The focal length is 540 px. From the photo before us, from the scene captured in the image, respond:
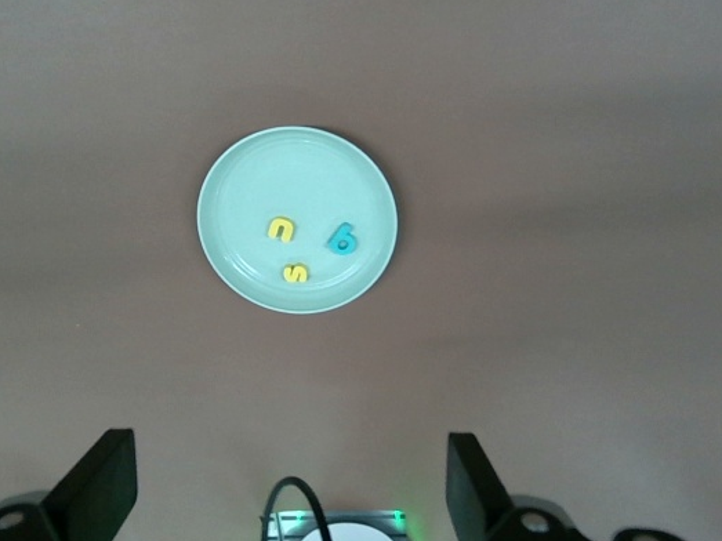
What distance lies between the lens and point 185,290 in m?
0.59

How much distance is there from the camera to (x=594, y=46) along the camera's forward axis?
47.8 cm

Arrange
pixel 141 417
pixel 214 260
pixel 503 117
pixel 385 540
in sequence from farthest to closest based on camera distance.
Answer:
pixel 385 540
pixel 141 417
pixel 214 260
pixel 503 117

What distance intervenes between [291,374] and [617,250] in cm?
38.2

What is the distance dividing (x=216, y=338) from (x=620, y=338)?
45.6 cm

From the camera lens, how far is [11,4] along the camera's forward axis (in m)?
0.46

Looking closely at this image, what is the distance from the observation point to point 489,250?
1.850 ft

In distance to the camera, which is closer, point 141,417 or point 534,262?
point 534,262

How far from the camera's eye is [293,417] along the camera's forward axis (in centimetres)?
66.4

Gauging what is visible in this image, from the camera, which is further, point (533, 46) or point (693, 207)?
point (693, 207)

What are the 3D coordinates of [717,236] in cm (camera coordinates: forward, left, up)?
(55.7, -36.1, 3.5)

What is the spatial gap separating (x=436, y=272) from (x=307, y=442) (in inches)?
11.10

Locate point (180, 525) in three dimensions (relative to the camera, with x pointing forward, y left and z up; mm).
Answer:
(749, 256, -359)

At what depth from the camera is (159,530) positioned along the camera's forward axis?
0.76 metres

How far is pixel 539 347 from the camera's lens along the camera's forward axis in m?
0.62

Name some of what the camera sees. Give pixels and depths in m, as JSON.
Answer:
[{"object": "green plate", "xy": [240, 193], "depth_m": 0.532}]

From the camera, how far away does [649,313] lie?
59.6 cm

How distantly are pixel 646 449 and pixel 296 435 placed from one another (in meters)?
0.43
